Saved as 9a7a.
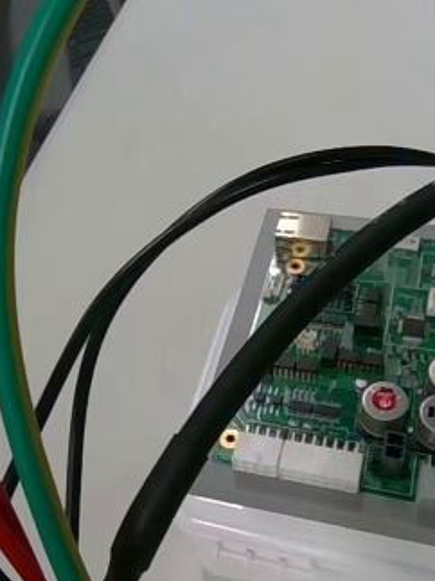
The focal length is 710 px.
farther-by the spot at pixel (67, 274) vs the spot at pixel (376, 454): 291 mm
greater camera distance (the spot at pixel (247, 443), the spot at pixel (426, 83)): The spot at pixel (426, 83)
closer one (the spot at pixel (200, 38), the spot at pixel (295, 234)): The spot at pixel (295, 234)
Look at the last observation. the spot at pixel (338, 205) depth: 582 mm
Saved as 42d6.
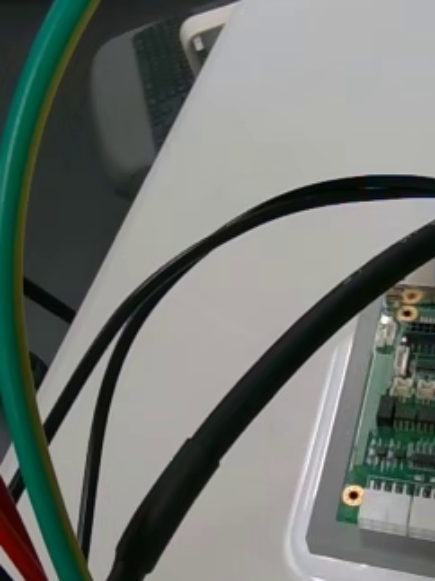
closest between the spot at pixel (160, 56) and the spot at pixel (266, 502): The spot at pixel (266, 502)
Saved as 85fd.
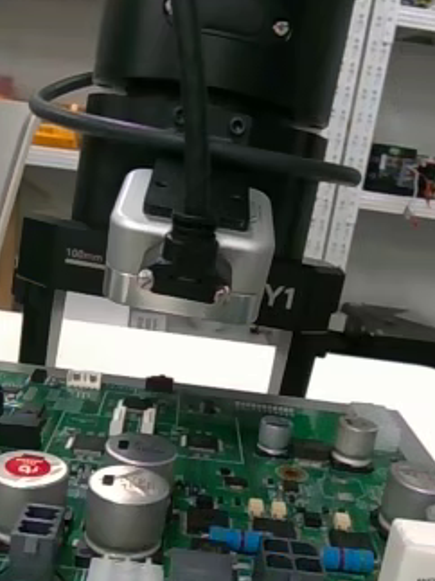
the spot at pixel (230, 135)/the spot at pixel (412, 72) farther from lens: The spot at pixel (412, 72)
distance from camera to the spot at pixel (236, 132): 243 mm
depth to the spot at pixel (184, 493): 186 mm
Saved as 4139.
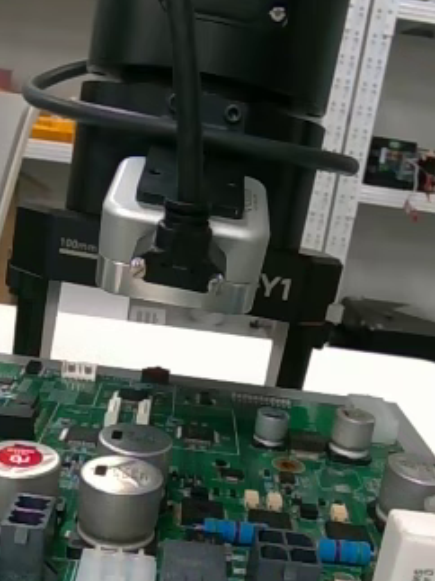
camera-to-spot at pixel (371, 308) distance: 2865 mm
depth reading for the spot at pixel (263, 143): 233 mm
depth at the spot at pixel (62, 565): 141 mm
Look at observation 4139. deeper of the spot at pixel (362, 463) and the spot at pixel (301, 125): The spot at pixel (301, 125)
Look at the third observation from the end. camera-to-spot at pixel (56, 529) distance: 82 mm
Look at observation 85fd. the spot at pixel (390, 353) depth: 2613 mm
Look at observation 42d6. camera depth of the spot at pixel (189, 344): 557 mm
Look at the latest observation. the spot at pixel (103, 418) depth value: 223 mm
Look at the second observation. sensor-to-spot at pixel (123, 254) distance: 654 mm
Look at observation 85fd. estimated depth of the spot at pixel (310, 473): 210 mm
